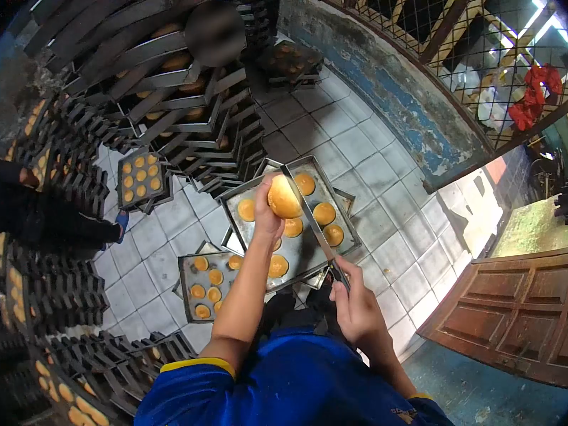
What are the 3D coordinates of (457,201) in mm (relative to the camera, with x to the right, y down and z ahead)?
(1578, -113, 1556)

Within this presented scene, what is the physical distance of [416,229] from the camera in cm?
146.1

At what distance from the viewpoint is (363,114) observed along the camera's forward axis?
1.703 meters

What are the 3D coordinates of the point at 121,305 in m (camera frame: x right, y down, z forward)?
(-1.309, 0.733, 1.297)

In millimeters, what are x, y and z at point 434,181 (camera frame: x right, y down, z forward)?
(1168, -251, 1420)

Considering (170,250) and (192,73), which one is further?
(170,250)

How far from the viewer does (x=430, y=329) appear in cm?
122.0

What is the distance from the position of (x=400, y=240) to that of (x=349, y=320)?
1.411 metres

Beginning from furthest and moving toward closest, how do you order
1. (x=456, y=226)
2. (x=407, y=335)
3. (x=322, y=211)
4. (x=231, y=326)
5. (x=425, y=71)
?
(x=456, y=226) > (x=407, y=335) > (x=425, y=71) > (x=322, y=211) > (x=231, y=326)

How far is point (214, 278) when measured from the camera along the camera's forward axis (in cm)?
128.7

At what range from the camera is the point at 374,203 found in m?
1.556

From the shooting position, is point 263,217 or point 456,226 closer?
point 263,217

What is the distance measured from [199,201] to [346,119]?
1349 mm

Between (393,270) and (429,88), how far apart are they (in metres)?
1.287

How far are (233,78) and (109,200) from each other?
1615mm

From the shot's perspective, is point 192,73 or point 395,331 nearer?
point 192,73

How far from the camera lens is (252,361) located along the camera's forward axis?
318mm

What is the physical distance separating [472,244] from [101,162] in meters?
3.523

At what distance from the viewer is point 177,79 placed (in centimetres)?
44.1

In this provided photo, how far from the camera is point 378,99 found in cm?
149.8

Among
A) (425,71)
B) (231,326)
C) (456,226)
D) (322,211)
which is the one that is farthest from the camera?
(456,226)

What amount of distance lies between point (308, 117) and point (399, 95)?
77.4 centimetres

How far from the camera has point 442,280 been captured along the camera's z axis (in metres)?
1.407
